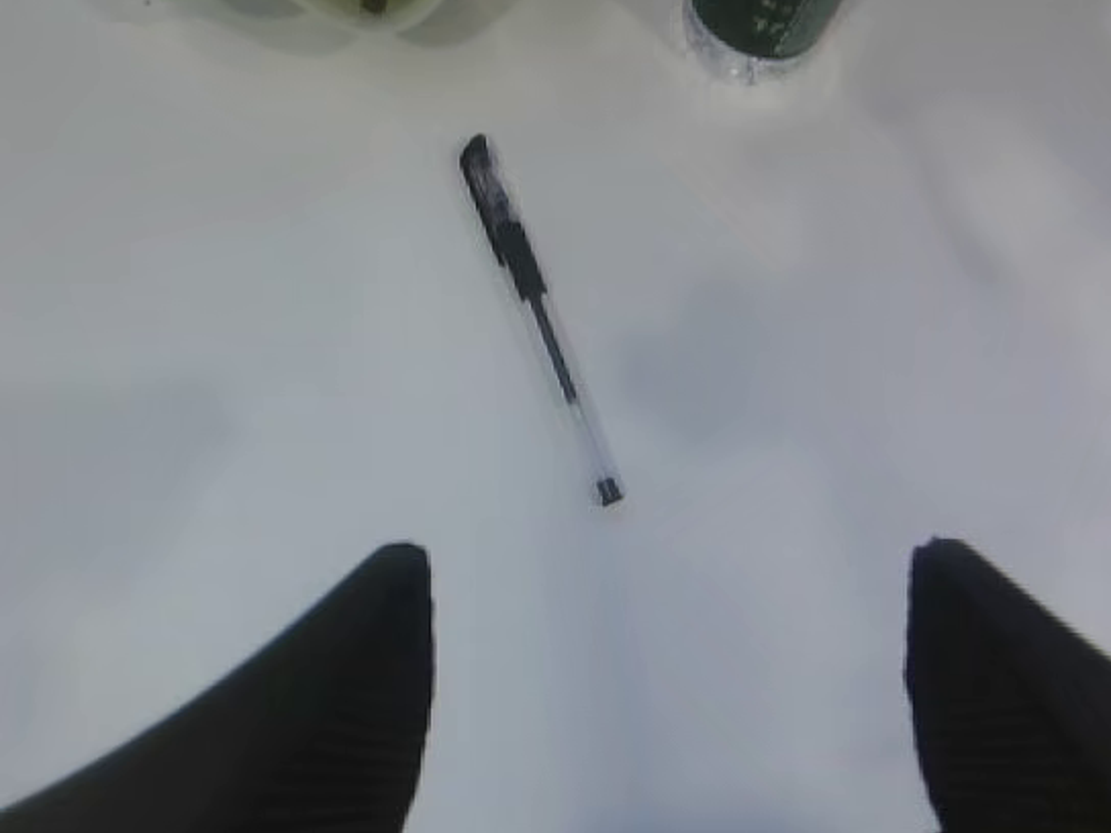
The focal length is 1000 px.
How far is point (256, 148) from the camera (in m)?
0.38
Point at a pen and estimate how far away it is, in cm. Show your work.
Location: (505, 233)
Opposite edges: (470, 143), (614, 503)
Span in the image = sqrt((614 - 470)**2 + (503 - 143)**2) = 388 px
Physical span ~ 14.8 cm
Depth = focal length * physical span / span in the image = 1000 * 14.8 / 388 = 38.1 cm
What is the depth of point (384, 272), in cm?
37.2
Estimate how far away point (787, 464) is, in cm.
38.1
